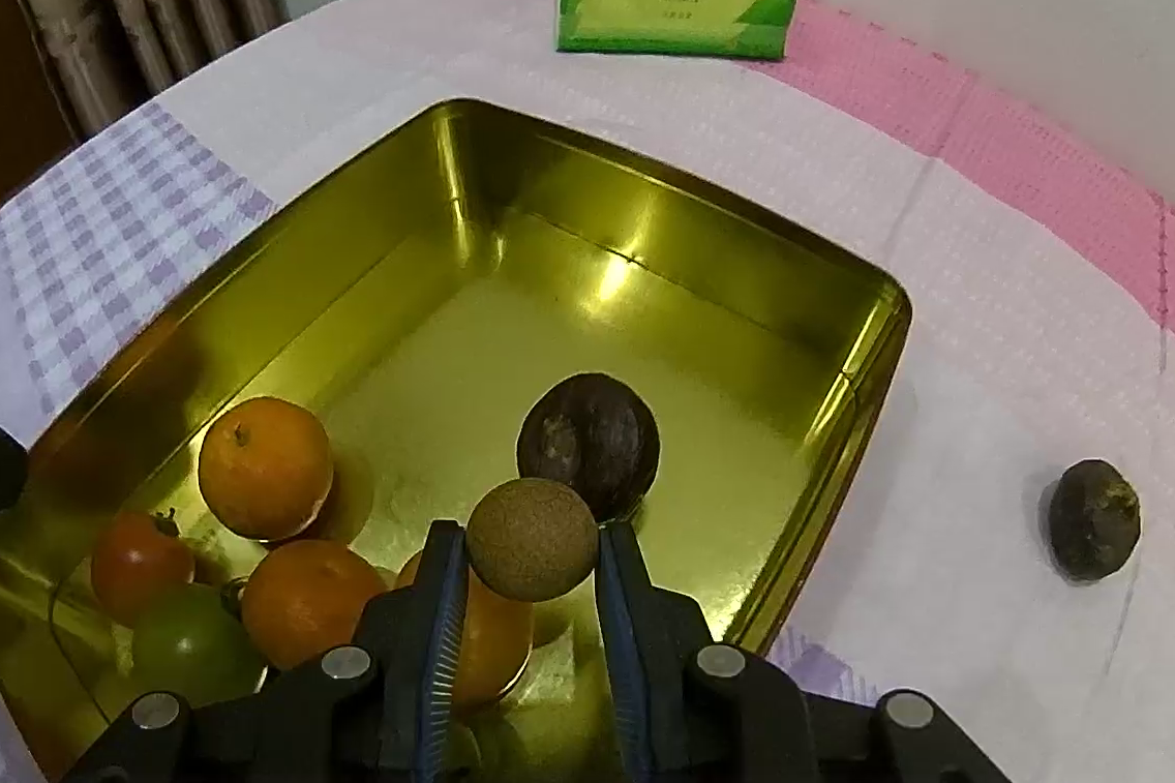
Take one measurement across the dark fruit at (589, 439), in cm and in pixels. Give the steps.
Actual size ~ 3.7 cm
Edge pixels: (534, 406), (653, 478)
Size in the image = sqrt((653 - 534)**2 + (478 - 406)**2) = 139 px
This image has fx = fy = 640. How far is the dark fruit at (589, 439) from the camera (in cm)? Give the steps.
Distance from the camera = focal length * actual size / size in the image = 640 * 3.7 / 139 = 17.0 cm
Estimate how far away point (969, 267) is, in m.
0.224
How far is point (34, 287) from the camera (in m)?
0.255
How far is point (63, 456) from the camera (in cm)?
15.1
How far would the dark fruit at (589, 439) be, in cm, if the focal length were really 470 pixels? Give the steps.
Distance from the camera = focal length * actual size / size in the image = 470 * 3.7 / 139 = 12.5 cm
